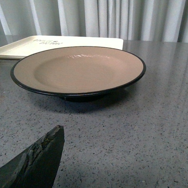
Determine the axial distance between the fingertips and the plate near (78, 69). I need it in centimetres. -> 23.2 centimetres.
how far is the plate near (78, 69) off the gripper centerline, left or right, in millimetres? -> Left by 78 millimetres.
